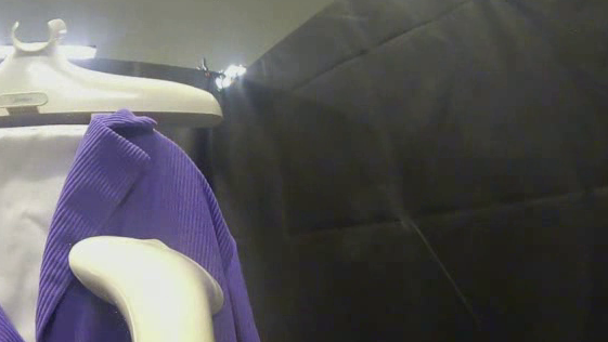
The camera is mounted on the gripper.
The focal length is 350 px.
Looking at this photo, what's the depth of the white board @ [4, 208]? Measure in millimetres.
Approximately 187mm.
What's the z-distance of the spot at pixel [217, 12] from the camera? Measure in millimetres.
It's 2466mm away.
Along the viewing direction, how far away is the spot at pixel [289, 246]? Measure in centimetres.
It's 80cm away.
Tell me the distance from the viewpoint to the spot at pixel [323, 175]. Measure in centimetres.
77cm.
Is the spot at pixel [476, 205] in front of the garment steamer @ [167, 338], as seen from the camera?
no
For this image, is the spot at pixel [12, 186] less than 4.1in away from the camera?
no
